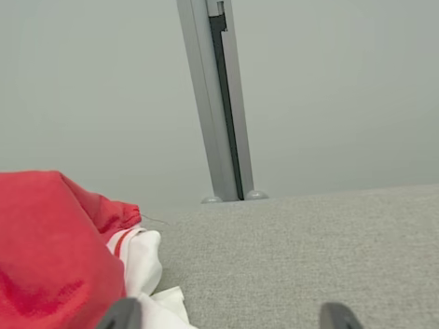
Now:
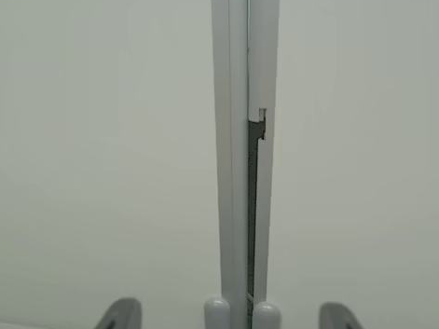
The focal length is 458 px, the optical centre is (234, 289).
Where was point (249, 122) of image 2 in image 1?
[210, 17]
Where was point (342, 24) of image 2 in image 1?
out of view
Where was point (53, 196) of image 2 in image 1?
[43, 130]
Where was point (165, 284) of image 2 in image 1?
[160, 196]
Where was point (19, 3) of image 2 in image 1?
out of view
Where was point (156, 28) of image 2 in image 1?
out of view
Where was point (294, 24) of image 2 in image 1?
out of view
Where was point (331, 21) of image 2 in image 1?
out of view
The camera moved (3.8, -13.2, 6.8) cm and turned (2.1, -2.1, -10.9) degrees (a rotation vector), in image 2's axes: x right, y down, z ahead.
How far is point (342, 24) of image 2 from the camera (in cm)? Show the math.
Same point in image 1: out of view, so can't triangulate
Estimated depth ≈ 44.1 cm
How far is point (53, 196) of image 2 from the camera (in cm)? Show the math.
Same point in image 1: (43, 130)
Lens distortion: small
Corrected for the turn = (43, 130) rotated by (-2.1, 2.1, 10.9) degrees = (96, 120)
Disparity in y = 120 - 196 = -76 px
Pixels from centre = 120 - 289 = -169 px
Depth = (focal length · move down - pixels from centre · move ahead) / disparity = (458 · (-13.2) - (-169) · 6.8) / (-76) = (-6045.6 - (-1149.2)) / (-76) = -4896.4 / (-76) = 64.4 cm
